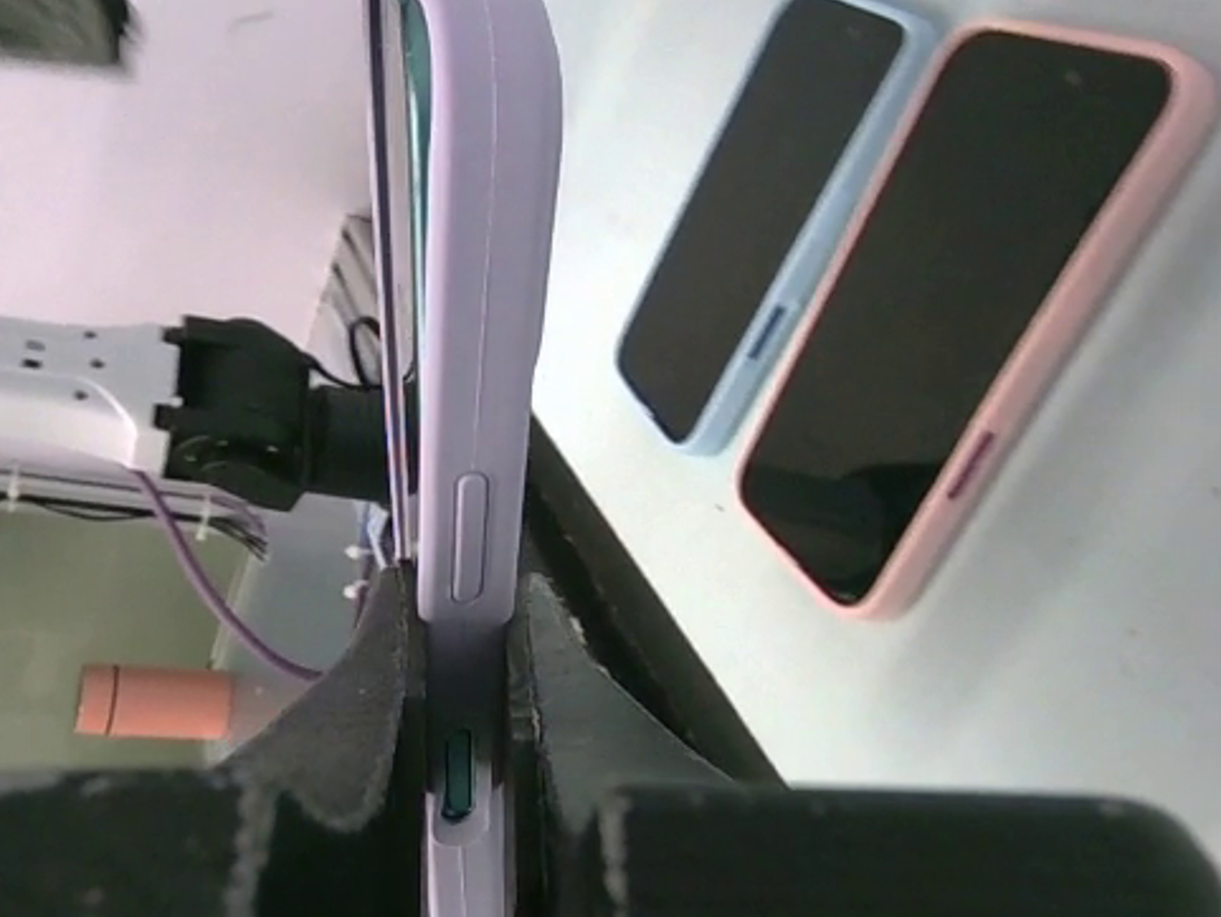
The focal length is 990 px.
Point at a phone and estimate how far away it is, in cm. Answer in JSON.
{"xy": [1037, 160], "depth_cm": 23.0}
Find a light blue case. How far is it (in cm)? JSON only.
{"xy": [801, 274], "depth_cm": 30.1}
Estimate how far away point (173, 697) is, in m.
0.93
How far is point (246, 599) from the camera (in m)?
0.96
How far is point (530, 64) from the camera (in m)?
0.09
